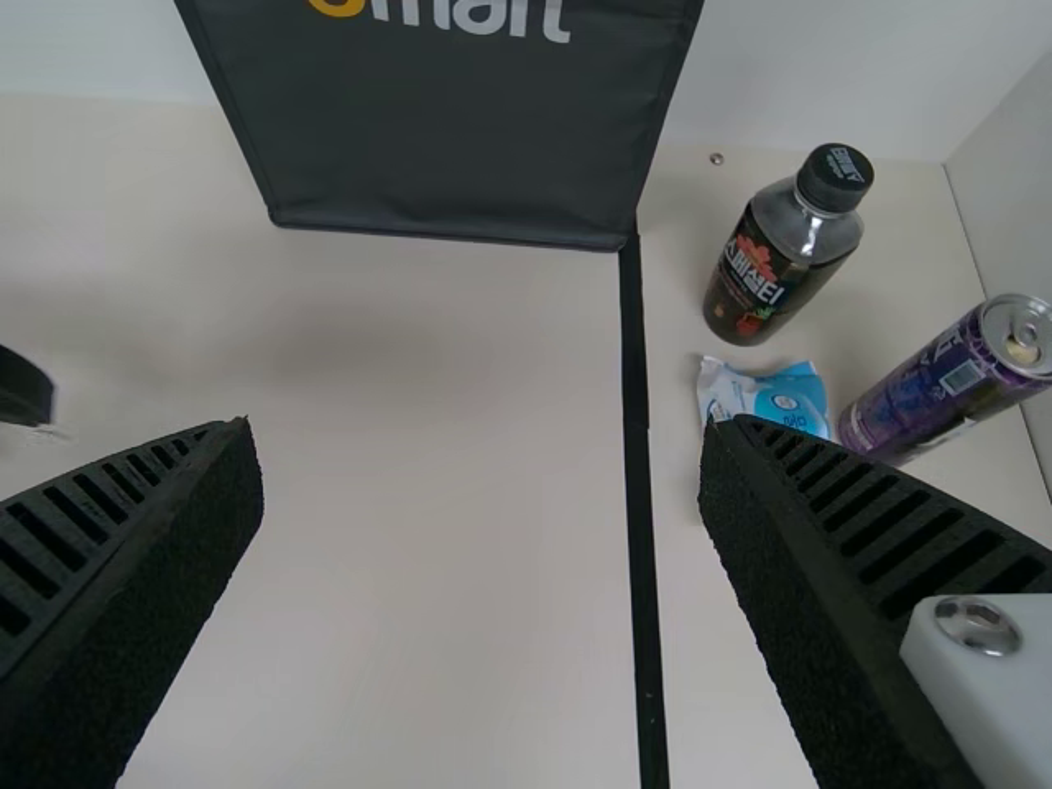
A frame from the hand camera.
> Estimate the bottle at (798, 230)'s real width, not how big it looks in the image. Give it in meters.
0.069 m
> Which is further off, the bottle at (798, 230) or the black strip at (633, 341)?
the black strip
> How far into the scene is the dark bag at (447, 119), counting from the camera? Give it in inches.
16.8 in
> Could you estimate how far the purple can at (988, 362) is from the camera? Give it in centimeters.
35.2 cm
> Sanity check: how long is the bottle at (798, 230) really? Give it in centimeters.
16.3 cm
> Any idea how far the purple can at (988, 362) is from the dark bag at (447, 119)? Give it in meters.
0.356 m
